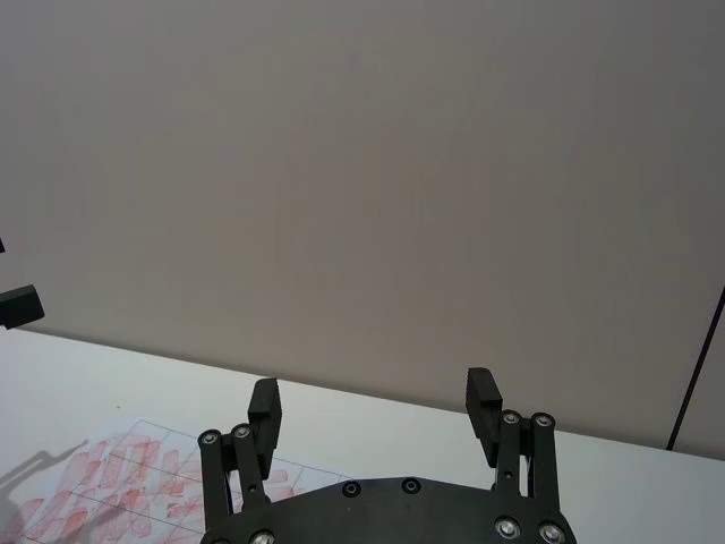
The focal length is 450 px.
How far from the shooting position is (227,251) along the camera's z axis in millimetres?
442

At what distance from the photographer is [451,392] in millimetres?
431

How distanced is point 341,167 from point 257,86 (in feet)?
0.307

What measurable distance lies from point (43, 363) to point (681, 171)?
2.022 feet

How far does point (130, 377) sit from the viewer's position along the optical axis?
0.466 metres

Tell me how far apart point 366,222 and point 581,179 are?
0.168 meters

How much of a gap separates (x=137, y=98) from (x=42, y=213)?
202mm

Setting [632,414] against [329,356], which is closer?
[632,414]

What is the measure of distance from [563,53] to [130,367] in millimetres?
492

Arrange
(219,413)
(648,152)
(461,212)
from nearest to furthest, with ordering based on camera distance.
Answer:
(648,152)
(461,212)
(219,413)

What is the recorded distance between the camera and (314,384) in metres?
0.480

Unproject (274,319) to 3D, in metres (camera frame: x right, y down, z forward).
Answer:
(-0.089, 0.048, 0.458)

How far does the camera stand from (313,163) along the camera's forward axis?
375mm

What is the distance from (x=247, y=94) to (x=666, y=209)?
327 millimetres

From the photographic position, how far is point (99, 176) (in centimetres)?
45.0

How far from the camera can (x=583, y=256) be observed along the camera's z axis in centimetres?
33.8

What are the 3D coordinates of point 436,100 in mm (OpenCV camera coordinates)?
(55, -125, 323)

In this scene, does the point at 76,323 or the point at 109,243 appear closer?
the point at 109,243

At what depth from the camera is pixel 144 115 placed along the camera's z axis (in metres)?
0.405

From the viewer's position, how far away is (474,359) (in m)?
0.408

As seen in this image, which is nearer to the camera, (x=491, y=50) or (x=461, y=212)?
(x=491, y=50)

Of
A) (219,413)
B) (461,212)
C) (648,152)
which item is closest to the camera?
(648,152)

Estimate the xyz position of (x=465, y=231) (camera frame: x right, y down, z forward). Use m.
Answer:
(0.084, -0.033, 0.359)
